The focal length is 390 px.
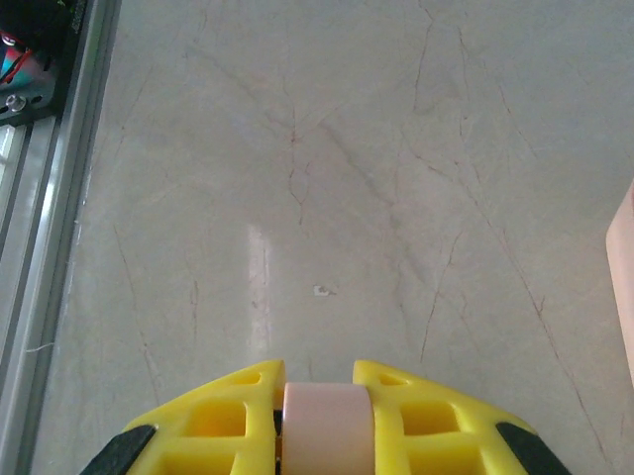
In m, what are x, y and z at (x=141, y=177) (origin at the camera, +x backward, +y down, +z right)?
(-0.250, -0.040, -0.110)

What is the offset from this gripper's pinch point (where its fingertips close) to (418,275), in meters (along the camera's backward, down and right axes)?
(-0.082, -0.019, 0.046)

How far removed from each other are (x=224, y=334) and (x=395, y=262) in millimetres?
92

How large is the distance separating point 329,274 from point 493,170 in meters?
0.091

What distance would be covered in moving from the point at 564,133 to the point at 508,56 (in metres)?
0.051

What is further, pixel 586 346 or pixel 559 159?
pixel 559 159

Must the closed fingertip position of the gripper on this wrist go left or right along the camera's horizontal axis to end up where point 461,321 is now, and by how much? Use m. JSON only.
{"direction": "right", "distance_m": 0.061}

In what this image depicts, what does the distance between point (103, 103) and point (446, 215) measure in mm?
258

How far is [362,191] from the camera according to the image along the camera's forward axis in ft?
0.646

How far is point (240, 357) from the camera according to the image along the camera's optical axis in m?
0.190

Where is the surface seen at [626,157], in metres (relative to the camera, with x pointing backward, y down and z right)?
(-0.163, -0.034, 0.133)

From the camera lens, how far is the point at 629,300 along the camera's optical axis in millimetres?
135

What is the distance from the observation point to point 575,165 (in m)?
0.168

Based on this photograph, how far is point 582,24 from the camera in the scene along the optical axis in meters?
0.188

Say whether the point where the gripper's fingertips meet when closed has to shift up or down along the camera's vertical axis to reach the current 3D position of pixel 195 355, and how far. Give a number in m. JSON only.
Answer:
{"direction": "down", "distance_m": 0.024}

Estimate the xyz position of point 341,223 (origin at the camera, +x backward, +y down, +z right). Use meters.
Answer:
(-0.195, -0.008, 0.014)

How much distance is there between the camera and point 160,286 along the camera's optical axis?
218mm

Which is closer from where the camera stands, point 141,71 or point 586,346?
point 586,346

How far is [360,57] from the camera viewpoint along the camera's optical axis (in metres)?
0.224

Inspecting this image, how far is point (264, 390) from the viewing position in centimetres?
7.6

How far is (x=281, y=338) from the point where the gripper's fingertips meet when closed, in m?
0.095

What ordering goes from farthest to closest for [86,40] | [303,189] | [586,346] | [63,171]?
[86,40] > [63,171] > [303,189] > [586,346]

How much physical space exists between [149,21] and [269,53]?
0.408 feet

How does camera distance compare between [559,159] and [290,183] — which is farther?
[290,183]

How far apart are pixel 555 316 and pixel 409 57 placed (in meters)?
0.150

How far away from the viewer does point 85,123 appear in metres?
0.285

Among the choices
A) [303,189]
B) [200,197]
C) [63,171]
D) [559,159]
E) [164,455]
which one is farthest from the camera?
[63,171]
